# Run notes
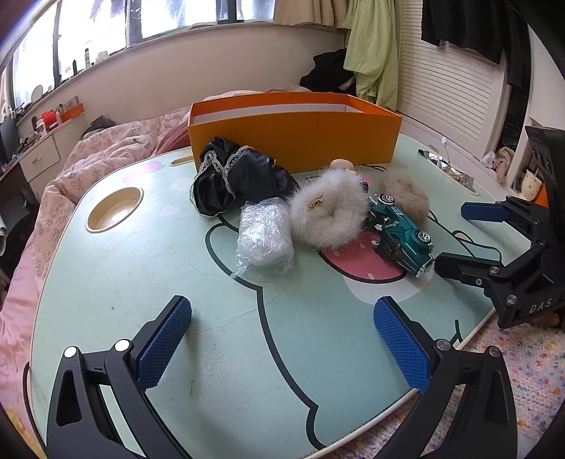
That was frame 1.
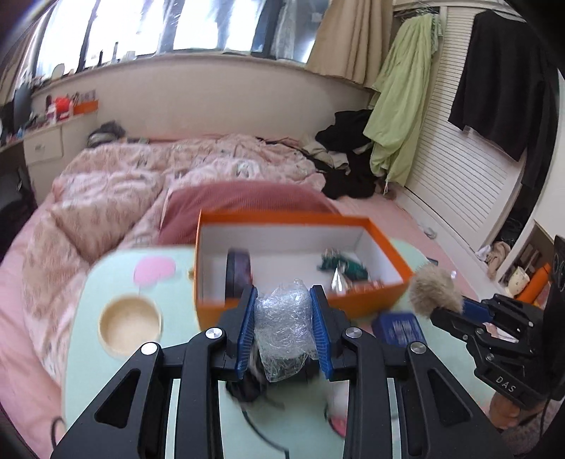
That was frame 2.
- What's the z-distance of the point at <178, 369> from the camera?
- Somewhere near 6.2 cm.
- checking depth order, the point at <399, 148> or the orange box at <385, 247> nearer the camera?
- It looks like the orange box at <385, 247> is nearer.
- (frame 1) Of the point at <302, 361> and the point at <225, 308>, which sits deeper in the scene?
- The point at <225, 308> is further away.
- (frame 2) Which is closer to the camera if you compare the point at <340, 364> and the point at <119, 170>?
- Pretty sure it's the point at <340, 364>.
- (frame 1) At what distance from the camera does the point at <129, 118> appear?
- Estimated at 98.5 cm.
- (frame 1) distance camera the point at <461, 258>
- Maybe 10.5 cm.
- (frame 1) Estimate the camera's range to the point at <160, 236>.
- The point at <160, 236> sits about 15.4 cm away.
